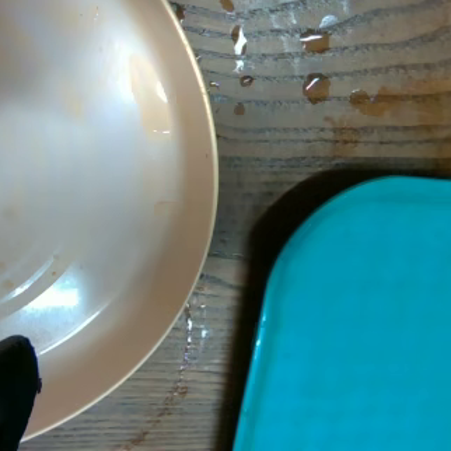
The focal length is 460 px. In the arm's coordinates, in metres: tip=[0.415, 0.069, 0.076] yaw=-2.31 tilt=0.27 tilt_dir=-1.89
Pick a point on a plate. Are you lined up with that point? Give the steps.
Plate: pixel (13, 171)
Going straight down, the gripper lands at: (210, 242)
Offset right in the picture ≈ -0.061 m
Offset up in the picture ≈ 0.023 m
Picture right, in the arm's axes = (cos(yaw), sin(yaw)) = (cos(-2.31), sin(-2.31)) = (-0.674, -0.739)
Picture up, in the arm's axes = (-sin(yaw), cos(yaw)) = (0.739, -0.674)
Move = offset right × picture right + offset up × picture up = -0.061 × (-0.674, -0.739) + 0.023 × (0.739, -0.674) = (0.058, 0.030) m
Target = tip + move = (0.415, 0.069) + (0.058, 0.030) = (0.473, 0.099) m
Distance to move = √(0.058² + 0.030²) = 0.065 m
Lined up (within 0.02 m)? 0.065 ≥ 0.02, so no
